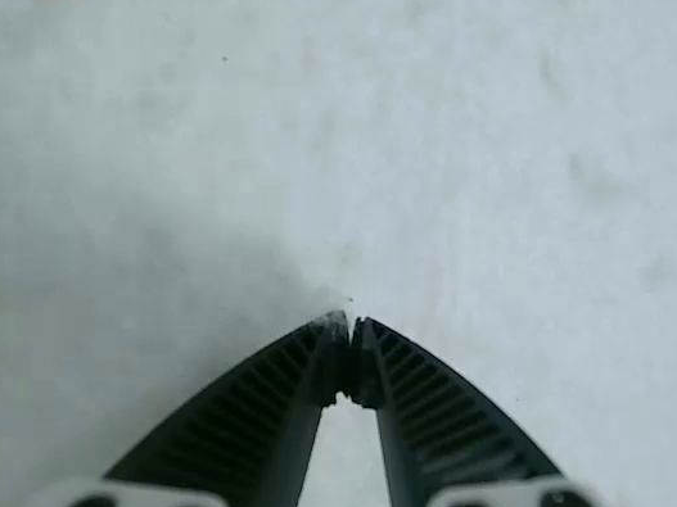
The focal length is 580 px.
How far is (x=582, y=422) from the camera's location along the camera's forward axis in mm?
160

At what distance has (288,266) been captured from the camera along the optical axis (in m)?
0.138

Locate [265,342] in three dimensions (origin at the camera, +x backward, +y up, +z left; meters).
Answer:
(-0.137, -0.021, 0.017)

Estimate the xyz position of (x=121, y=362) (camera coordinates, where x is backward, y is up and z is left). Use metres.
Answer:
(-0.129, -0.023, 0.046)

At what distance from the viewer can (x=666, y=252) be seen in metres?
0.166

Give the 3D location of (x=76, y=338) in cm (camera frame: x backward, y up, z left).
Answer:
(-12.7, -1.8, 5.5)

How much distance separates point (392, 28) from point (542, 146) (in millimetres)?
52

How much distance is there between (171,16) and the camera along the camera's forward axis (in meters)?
0.131

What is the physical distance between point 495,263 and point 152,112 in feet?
0.303

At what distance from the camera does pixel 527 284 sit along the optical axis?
0.155m

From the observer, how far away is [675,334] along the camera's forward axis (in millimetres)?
169

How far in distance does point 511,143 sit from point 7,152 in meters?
0.118

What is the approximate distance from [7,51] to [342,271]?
8.5cm

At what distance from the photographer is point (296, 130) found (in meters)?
0.137

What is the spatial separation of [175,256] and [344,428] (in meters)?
0.057

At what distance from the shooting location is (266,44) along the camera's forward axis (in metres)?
0.136

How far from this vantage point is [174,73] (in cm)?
13.1
